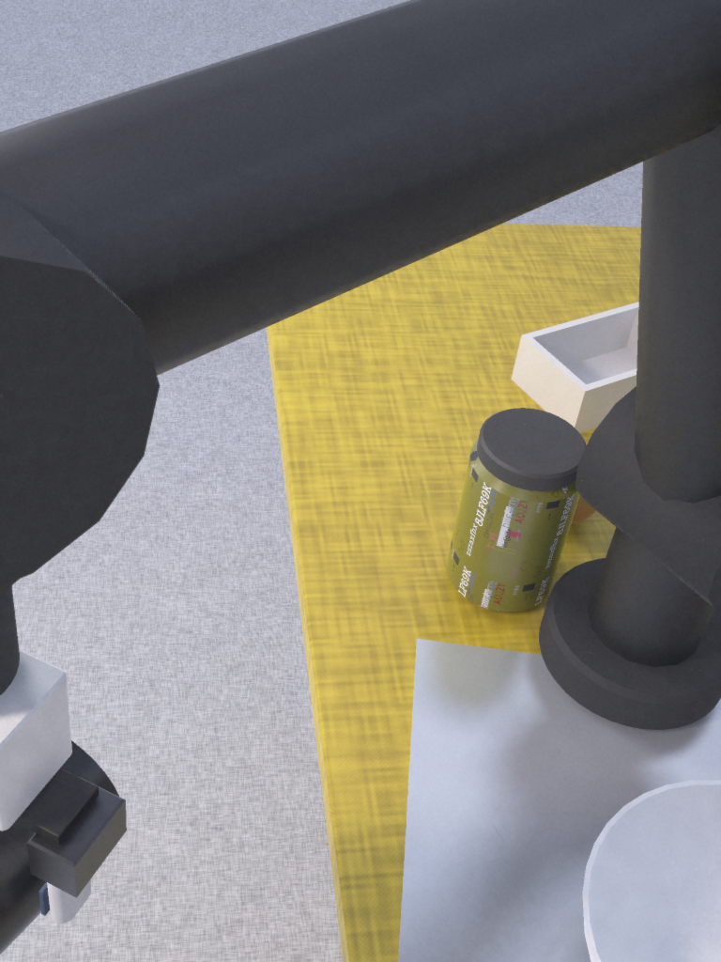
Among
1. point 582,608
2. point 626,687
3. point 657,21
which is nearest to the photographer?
point 657,21

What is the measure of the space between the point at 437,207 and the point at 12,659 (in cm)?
20.2

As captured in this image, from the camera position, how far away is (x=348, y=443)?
947 mm

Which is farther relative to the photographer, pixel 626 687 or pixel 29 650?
pixel 29 650

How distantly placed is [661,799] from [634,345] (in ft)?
1.77

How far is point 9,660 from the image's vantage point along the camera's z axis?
376 mm

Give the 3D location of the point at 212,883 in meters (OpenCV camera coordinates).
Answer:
(-0.199, 0.542, 1.535)

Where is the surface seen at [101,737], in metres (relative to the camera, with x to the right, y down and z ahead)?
(-0.383, 0.380, 1.688)

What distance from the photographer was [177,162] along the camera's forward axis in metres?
0.30

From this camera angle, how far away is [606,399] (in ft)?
3.21

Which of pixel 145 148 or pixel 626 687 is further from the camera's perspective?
pixel 626 687

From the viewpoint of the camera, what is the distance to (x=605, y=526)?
904 millimetres

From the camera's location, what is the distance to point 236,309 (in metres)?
0.32

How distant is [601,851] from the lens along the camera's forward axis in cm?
62.0

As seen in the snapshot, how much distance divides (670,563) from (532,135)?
0.38m

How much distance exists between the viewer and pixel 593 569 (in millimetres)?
812

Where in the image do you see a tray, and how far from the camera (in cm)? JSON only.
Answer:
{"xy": [588, 359], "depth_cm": 107.1}

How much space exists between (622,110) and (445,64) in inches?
2.74
